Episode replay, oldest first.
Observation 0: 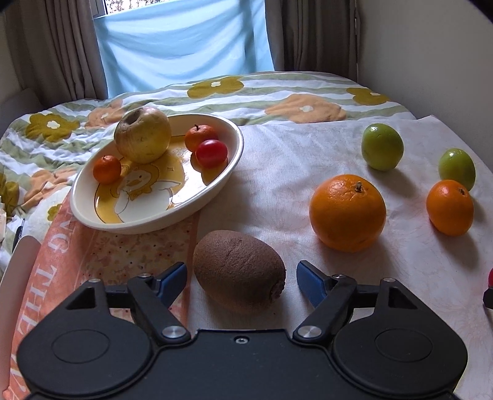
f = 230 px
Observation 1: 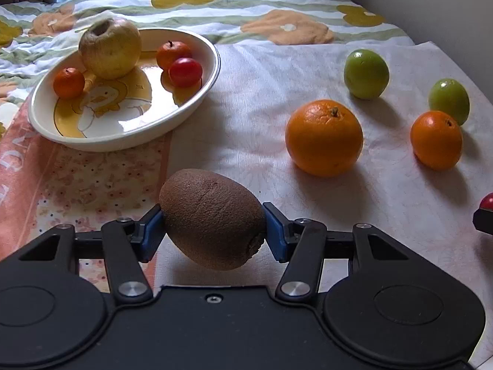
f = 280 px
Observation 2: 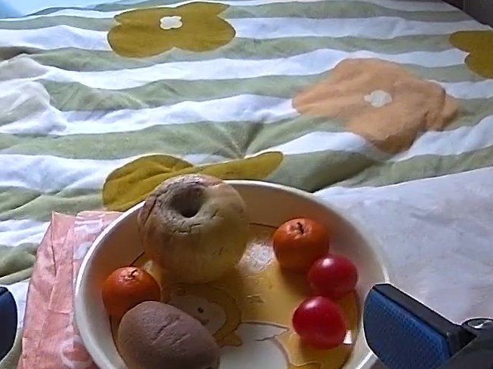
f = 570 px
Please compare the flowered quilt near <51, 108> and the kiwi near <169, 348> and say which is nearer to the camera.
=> kiwi
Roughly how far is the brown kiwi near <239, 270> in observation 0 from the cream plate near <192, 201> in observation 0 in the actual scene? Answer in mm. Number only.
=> 67
